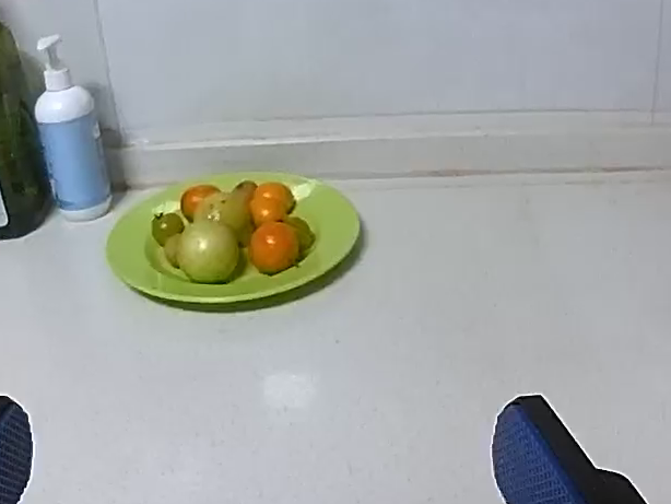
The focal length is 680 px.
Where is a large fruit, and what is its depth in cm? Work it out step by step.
Pixel: (208, 252)
Opposite edges: (184, 231), (232, 278)
Apparent size = sqrt((232 - 184)**2 + (278 - 231)**2) = 67 px
True size ~ 5.2 cm
Depth = focal length * true size / apparent size = 680 * 5.2 / 67 = 52.8 cm
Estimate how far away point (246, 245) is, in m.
0.567
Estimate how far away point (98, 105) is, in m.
0.705
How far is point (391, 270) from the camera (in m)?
0.539
